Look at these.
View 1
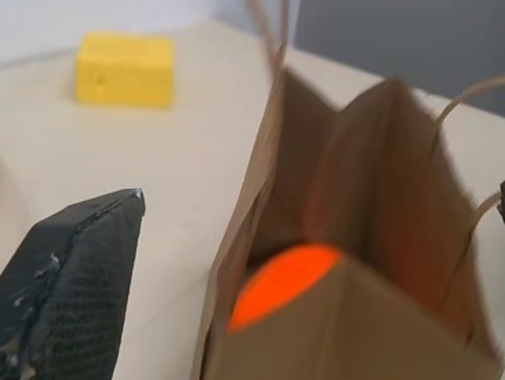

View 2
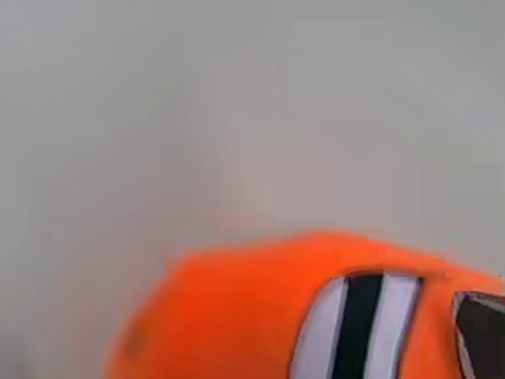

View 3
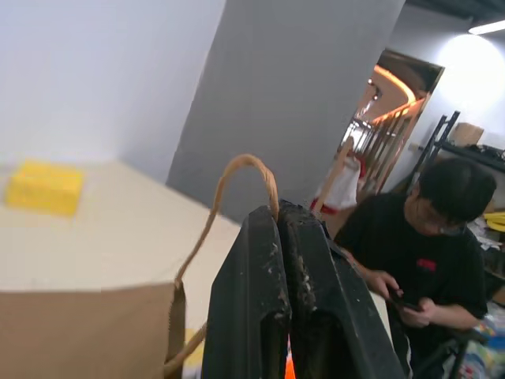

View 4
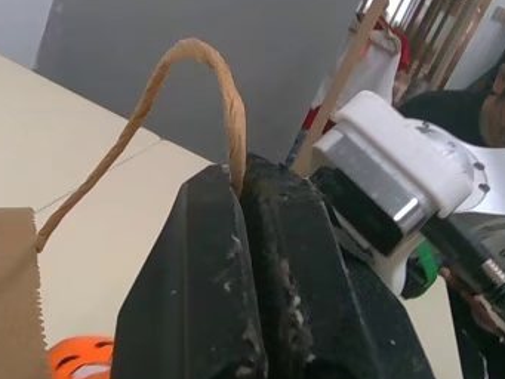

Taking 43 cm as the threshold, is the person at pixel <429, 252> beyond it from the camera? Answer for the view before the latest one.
Yep
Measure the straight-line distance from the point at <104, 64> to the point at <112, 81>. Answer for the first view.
About 1.9 cm
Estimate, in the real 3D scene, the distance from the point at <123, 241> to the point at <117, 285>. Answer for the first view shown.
About 0.8 cm
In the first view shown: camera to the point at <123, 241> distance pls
About 9.3 cm
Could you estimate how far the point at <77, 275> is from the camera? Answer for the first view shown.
About 7.1 cm
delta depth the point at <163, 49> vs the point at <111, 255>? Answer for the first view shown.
About 50.1 cm
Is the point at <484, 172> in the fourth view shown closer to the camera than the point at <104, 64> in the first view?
Yep
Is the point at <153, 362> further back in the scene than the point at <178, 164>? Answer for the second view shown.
Nope
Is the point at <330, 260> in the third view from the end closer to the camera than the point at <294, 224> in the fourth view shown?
Nope
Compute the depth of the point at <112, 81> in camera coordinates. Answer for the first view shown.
About 55.3 cm
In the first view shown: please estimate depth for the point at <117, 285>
About 8.8 cm
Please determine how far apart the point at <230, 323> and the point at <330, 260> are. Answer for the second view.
About 2.0 cm
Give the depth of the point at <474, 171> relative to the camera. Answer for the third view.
About 83.5 cm
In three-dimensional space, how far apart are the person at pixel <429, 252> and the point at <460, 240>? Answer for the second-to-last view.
About 10.0 cm
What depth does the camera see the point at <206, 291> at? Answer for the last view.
About 6.2 cm
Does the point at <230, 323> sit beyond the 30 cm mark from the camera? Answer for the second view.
Nope
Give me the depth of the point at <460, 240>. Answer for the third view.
About 93.6 cm
